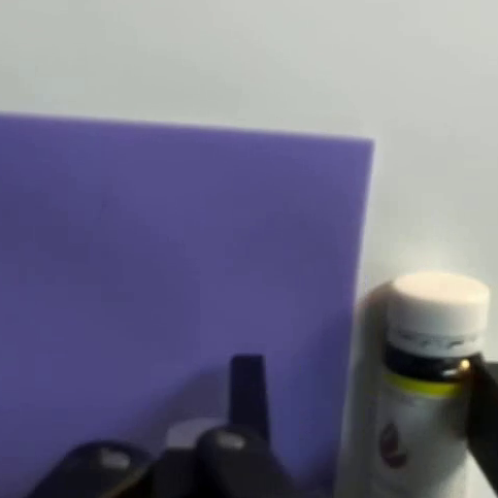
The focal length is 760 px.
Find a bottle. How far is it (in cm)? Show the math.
Pixel: (436, 312)
Edge pixels: (376, 414), (465, 423)
Span in the image = √((465 - 376)² + (423 - 414)²) = 89 px
Actual span ≈ 2.0 cm
Depth = focal length · actual span / span in the image = 760 · 2.0 / 89 = 17.1 cm
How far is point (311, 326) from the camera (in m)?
0.18
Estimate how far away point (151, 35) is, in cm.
15.2
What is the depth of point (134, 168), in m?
0.16
